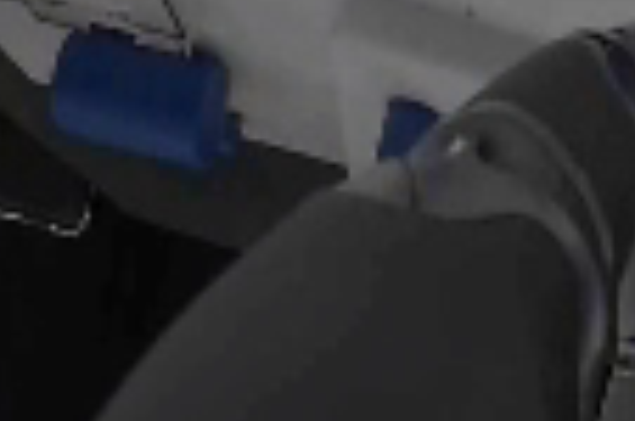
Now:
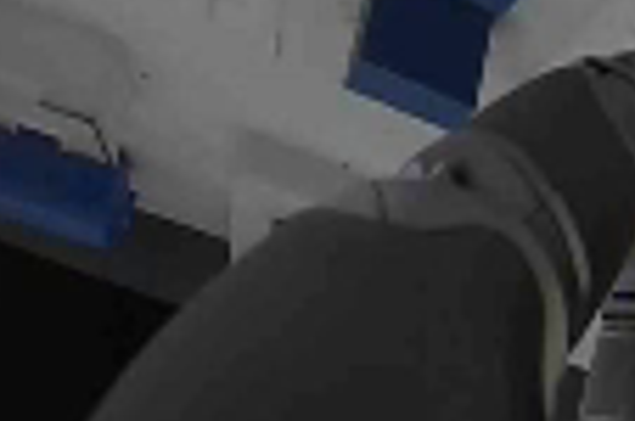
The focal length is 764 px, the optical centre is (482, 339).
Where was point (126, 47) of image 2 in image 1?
out of view
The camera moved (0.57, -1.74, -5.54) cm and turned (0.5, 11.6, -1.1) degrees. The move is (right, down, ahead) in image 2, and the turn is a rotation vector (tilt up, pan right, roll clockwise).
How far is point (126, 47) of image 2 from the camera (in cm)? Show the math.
In image 1: out of view, so can't triangulate
Depth by eye ≈ 18.4 cm
